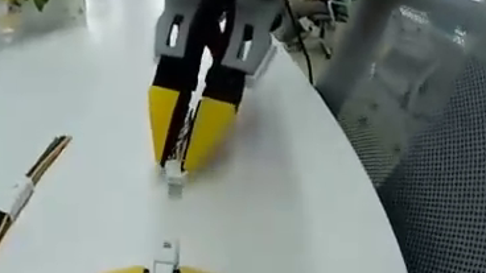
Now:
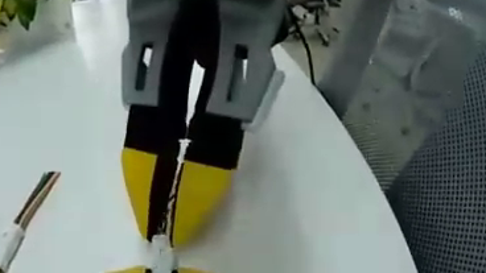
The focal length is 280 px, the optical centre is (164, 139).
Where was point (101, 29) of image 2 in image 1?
[108, 18]
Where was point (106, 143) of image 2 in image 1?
[117, 114]
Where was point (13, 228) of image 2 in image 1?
[25, 181]
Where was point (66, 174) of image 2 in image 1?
[77, 139]
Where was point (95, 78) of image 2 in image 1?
[106, 60]
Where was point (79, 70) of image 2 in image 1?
[90, 52]
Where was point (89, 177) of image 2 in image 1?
[99, 143]
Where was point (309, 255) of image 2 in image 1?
[298, 221]
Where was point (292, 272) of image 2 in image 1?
[283, 234]
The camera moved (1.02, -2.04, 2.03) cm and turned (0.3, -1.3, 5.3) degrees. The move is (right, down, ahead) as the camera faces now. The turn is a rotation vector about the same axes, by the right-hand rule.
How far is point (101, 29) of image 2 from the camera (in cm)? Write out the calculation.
Match in image 1: (108, 18)
Lens distortion: too large to triangulate
Estimated depth ~ 68.4 cm
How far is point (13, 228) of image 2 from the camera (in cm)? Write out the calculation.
Match in image 1: (25, 181)
Lens distortion: too large to triangulate
Estimated depth ~ 16.2 cm
